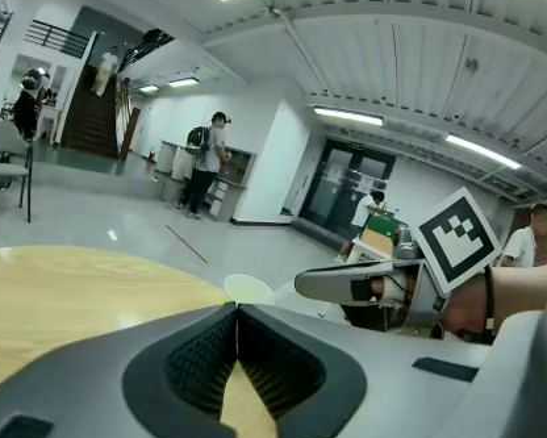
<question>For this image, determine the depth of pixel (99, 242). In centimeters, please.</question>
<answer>Approx. 132.8 centimeters.</answer>
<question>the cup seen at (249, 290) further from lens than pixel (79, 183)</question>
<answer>No.</answer>
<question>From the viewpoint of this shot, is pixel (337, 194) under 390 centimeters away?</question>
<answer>No.</answer>
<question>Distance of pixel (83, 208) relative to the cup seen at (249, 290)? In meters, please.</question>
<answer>Approx. 2.532 meters.</answer>
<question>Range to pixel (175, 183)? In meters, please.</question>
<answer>Approx. 3.271 meters.</answer>
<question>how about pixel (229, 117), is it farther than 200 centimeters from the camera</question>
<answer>Yes.</answer>
